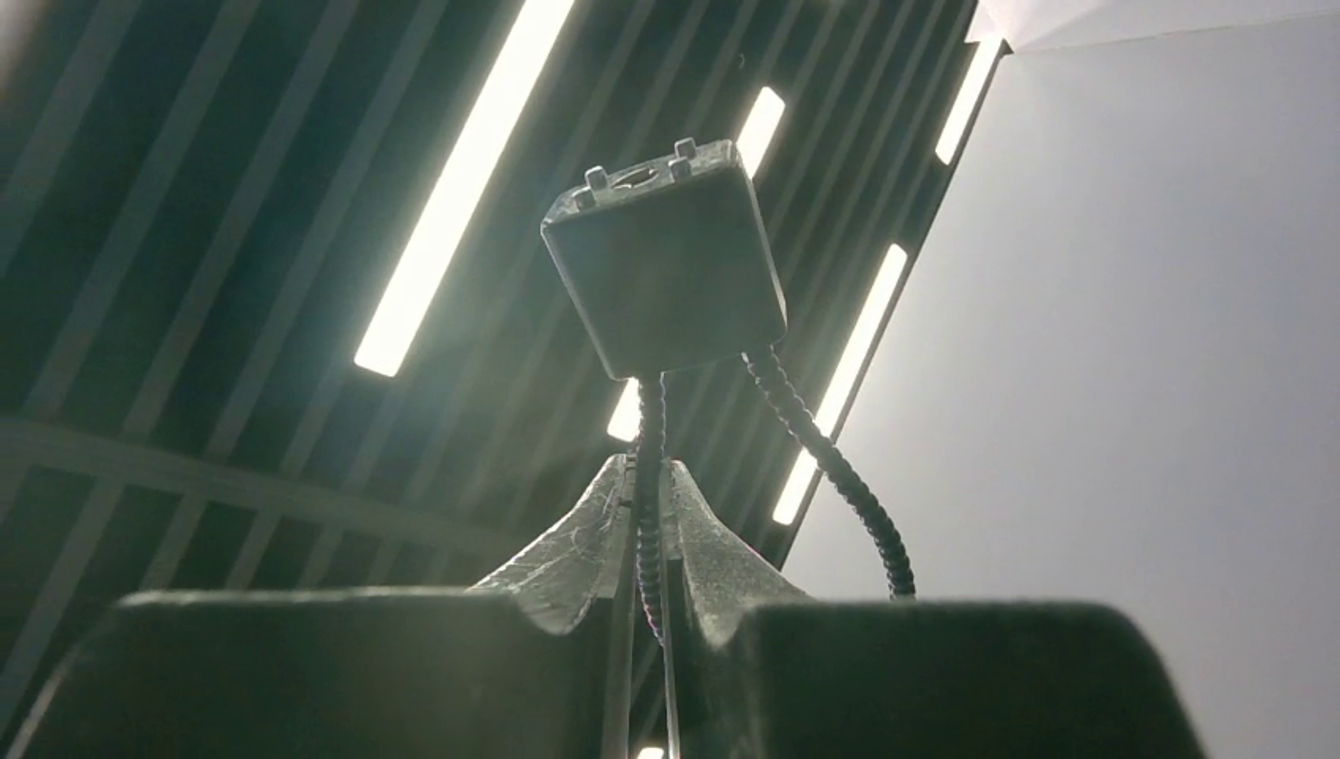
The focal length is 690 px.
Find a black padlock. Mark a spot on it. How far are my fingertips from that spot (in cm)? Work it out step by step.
Where the fingertips would meet: at (646, 467), depth ≈ 14.9 cm
Black padlock: at (653, 233), depth ≈ 11.1 cm
Ahead = object depth - fingertip depth = 11.1 - 14.9 = -3.8 cm
Right of the fingertips ≈ 0.2 cm
Down from the fingertips ≈ -4.2 cm
Total distance = √(ahead² + right² + down²) = √((-3.8)² + 0.2² + (-4.2)²) = 5.7 cm
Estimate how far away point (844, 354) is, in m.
3.220
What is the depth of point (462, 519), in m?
2.285
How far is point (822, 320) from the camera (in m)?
3.050
